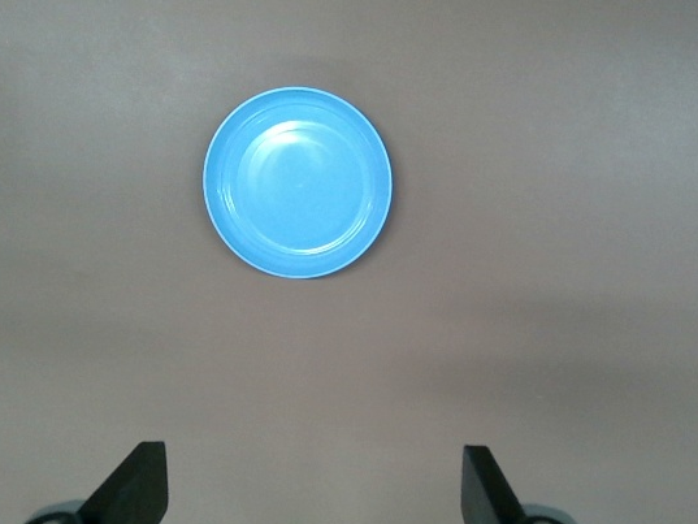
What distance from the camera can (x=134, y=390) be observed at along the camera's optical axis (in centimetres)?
60.6

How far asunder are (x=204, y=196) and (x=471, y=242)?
30.1 cm

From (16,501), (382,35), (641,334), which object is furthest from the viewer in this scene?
(16,501)

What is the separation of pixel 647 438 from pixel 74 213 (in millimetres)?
725

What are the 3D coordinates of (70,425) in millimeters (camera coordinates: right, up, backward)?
(-345, -203, -617)

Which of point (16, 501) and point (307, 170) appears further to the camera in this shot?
point (16, 501)

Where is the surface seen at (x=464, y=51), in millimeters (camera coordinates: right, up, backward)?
(121, 220, -527)

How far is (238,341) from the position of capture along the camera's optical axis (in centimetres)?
59.1

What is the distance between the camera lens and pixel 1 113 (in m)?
0.55

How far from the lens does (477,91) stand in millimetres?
534

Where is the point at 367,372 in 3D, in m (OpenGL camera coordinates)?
(0.022, -0.131, -0.593)

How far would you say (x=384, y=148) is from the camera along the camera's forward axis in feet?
1.73

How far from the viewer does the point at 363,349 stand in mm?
587

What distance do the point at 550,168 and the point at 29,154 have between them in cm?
57.5

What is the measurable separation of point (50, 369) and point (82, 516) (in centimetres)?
58.1

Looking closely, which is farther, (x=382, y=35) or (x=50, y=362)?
(x=50, y=362)

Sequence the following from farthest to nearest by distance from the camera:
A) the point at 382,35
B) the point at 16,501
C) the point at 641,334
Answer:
the point at 16,501 → the point at 641,334 → the point at 382,35

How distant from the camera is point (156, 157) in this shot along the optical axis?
556 millimetres

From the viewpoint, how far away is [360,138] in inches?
21.00

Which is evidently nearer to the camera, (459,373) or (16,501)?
(459,373)

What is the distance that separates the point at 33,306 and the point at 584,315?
0.64 metres

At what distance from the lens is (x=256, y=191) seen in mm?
549

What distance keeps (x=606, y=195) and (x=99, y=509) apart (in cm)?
56.7
